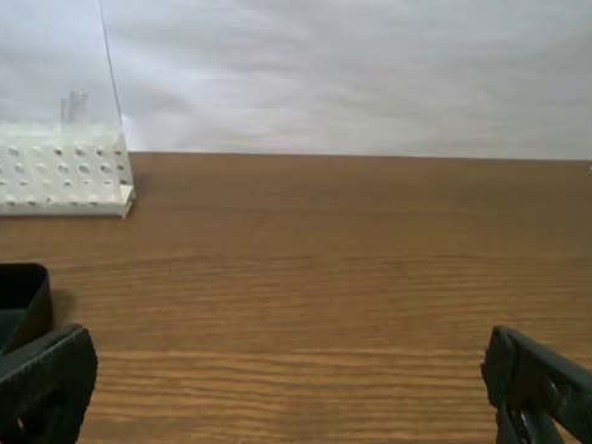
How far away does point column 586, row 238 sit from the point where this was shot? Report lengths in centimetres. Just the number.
46.9

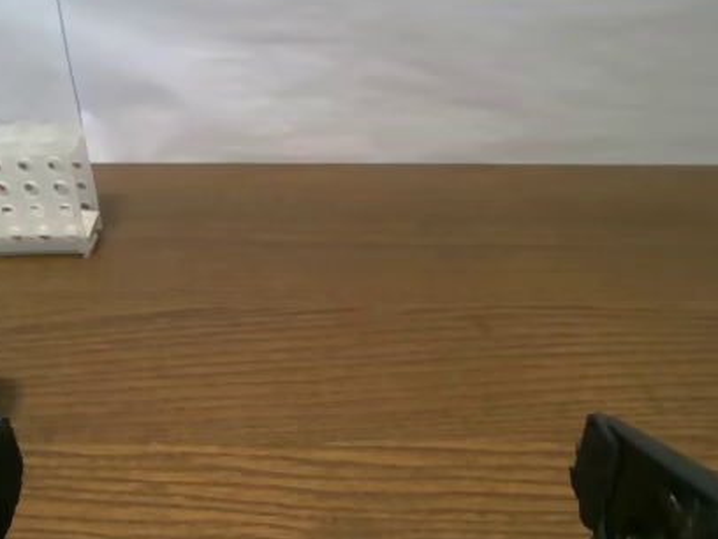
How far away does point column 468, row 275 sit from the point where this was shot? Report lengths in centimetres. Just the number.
46.4

